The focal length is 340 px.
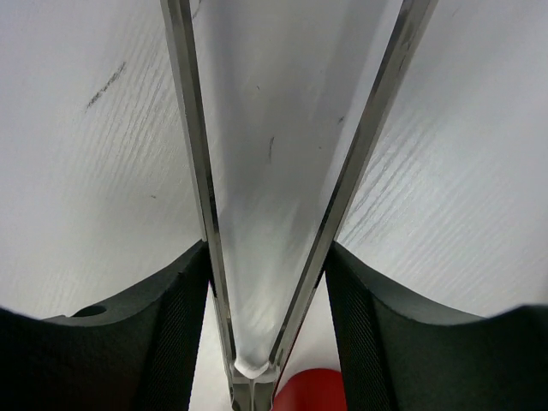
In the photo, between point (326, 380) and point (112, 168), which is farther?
point (326, 380)

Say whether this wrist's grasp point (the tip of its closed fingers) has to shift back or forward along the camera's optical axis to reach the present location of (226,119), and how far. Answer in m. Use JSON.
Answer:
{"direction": "back", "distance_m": 0.022}

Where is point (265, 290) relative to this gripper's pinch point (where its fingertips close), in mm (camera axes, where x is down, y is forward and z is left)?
(23, 18, 1)

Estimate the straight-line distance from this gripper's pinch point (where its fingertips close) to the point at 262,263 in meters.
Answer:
0.01

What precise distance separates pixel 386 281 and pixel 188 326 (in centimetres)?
6.3

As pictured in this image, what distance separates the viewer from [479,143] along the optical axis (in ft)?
0.42

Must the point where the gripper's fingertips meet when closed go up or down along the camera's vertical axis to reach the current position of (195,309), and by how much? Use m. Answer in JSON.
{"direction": "down", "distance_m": 0.018}

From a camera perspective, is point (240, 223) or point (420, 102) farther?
point (240, 223)

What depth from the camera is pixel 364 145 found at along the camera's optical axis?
13.1 cm

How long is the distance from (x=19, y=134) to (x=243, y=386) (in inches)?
6.84

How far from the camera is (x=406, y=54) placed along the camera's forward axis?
0.12 meters

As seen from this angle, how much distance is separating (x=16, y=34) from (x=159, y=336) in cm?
11.4

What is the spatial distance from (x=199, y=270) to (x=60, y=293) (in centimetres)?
10.0

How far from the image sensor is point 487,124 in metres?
0.13

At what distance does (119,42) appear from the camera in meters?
0.12

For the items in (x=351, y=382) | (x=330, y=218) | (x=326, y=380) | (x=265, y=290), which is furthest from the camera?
(x=326, y=380)

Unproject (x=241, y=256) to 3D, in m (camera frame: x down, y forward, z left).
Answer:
(0.023, 0.158, 0.015)

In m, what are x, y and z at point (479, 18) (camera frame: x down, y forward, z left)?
(-0.062, 0.110, -0.067)

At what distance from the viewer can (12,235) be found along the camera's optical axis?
15.6 cm

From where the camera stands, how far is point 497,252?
0.505 feet

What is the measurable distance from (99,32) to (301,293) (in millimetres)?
137

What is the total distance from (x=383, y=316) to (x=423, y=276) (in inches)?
3.88

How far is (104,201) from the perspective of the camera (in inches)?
5.75

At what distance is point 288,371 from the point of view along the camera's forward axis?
198mm

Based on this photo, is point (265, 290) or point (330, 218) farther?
point (265, 290)

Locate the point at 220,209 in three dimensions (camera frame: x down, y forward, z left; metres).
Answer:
(0.001, 0.146, 0.024)

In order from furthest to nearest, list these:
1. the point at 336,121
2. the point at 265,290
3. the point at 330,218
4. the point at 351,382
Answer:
the point at 265,290 > the point at 330,218 > the point at 336,121 > the point at 351,382
